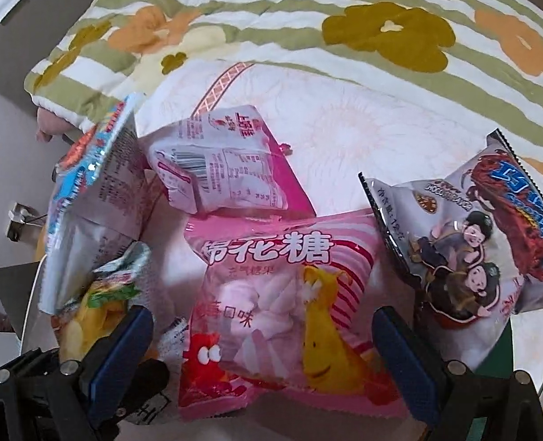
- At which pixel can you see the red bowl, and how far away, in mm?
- No red bowl in view, so I can't say.
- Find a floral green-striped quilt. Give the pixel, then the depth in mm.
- (303,17), 456mm
